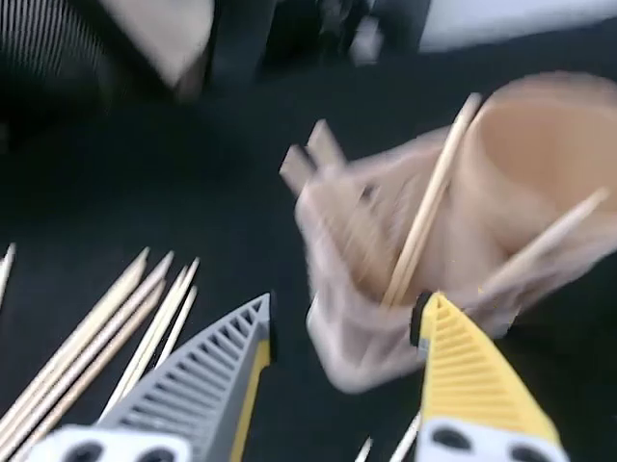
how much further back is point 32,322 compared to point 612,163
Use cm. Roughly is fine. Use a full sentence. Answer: In this image, point 32,322 is behind point 612,163 by roughly 13 centimeters.
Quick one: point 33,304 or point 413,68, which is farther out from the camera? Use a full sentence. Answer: Comparing point 33,304 and point 413,68, the more distant object is point 413,68.
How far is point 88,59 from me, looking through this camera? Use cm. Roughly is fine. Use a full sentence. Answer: From the viewpoint of this photo, point 88,59 is 40 centimeters away.
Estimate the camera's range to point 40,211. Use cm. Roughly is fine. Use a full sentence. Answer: Point 40,211 has a depth from the camera of 36 centimeters.
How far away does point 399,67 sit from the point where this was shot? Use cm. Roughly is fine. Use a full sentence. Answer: Along the camera's viewing axis, point 399,67 is 40 centimeters out.
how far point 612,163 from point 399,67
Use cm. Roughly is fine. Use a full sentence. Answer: Taking depth into account, point 612,163 and point 399,67 are 25 centimeters apart.
